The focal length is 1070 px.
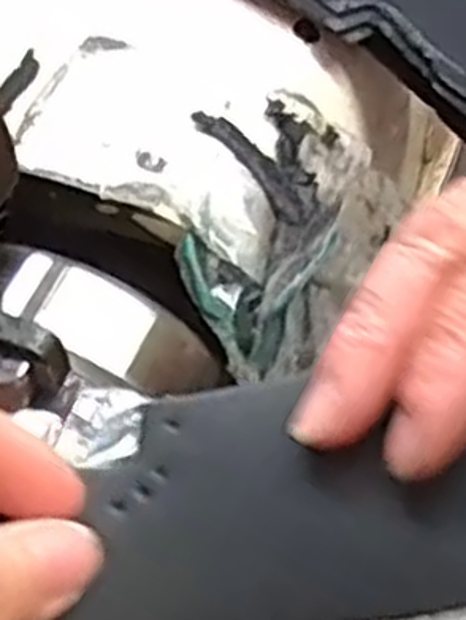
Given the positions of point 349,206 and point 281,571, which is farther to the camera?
point 349,206

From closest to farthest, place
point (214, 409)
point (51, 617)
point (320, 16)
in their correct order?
point (51, 617)
point (214, 409)
point (320, 16)

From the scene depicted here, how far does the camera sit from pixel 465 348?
0.639 feet

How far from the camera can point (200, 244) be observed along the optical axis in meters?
0.299

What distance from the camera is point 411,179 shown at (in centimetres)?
46.0

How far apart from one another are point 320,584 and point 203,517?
1.05 inches

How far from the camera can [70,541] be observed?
0.202m

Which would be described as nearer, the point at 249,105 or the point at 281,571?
the point at 281,571

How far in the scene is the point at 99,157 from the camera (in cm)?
31.1

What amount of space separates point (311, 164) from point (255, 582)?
15.1 centimetres

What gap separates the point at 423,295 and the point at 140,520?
2.79 inches

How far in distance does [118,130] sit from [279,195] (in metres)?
0.052

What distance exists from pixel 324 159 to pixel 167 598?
0.160 m

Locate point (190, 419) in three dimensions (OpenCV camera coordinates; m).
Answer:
(-0.008, 0.022, 0.222)

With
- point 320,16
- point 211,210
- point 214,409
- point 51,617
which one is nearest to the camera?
point 51,617

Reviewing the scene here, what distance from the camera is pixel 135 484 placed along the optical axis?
217 millimetres

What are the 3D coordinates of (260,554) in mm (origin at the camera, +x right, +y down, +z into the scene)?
(6, 47, 209)

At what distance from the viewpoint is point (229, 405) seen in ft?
0.728

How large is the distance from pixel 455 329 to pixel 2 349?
111mm

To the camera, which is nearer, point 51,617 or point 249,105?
point 51,617

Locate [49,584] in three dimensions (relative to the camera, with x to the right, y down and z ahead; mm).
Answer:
(-33, 50, 198)

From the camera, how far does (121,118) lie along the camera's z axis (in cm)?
32.2

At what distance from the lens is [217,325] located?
0.976 ft
